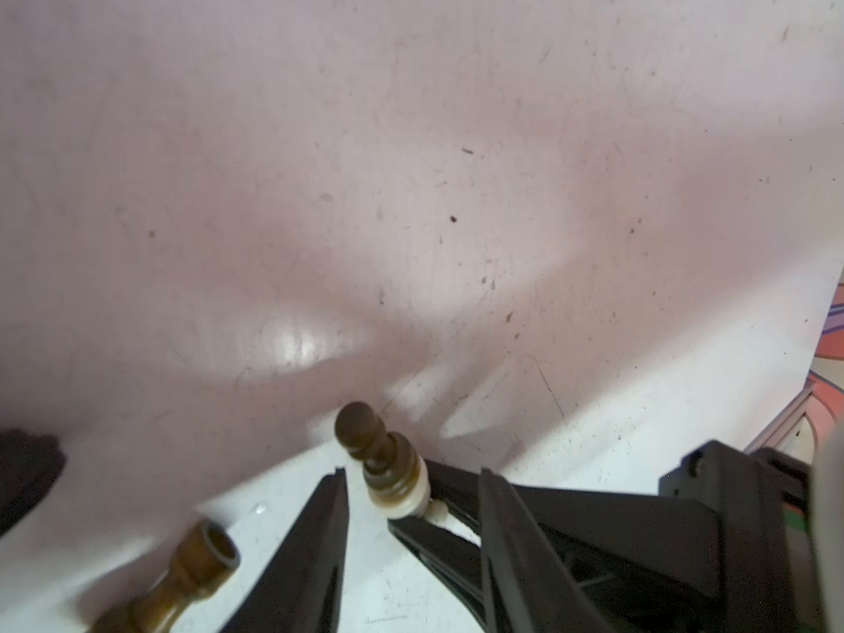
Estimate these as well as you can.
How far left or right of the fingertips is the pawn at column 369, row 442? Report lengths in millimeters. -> left: 11 mm
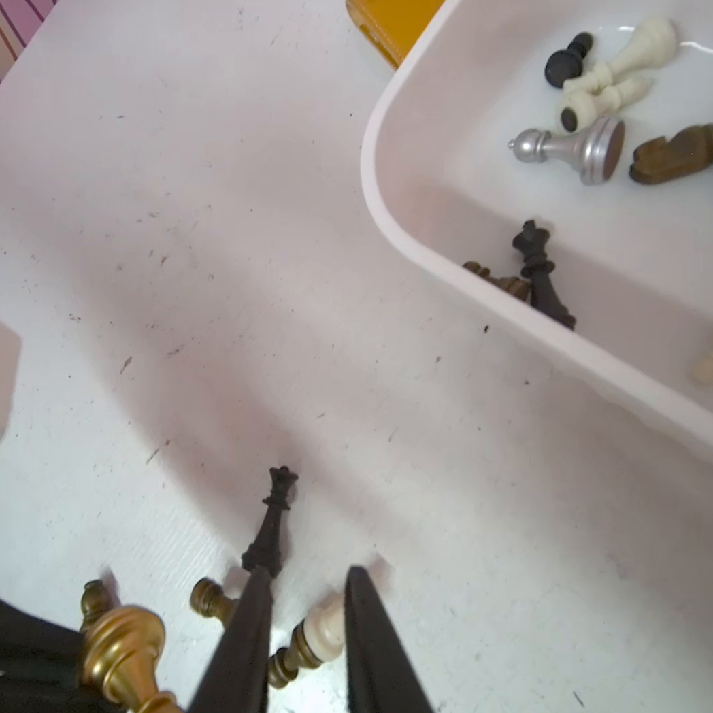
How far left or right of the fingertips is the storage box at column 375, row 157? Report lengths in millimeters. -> right: 23 mm
